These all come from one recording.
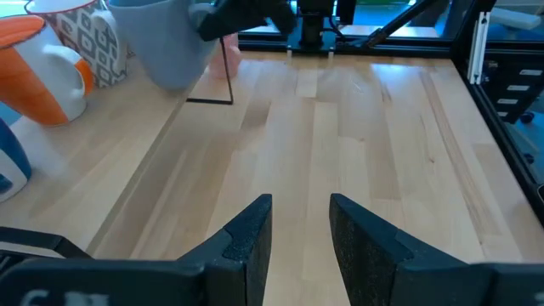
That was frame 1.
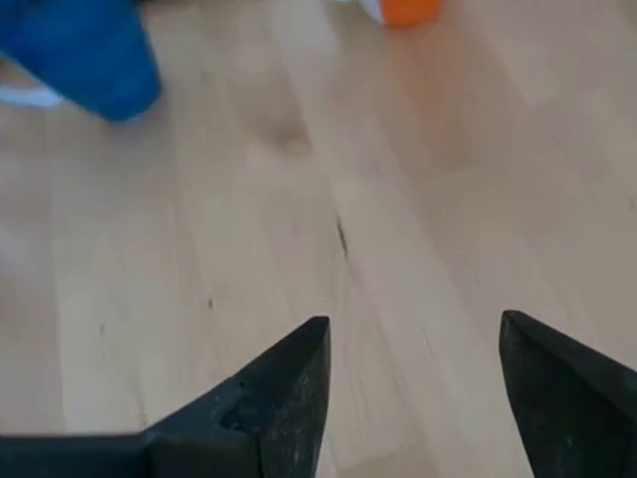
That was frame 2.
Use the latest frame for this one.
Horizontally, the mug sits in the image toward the left.
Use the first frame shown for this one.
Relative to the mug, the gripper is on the right.
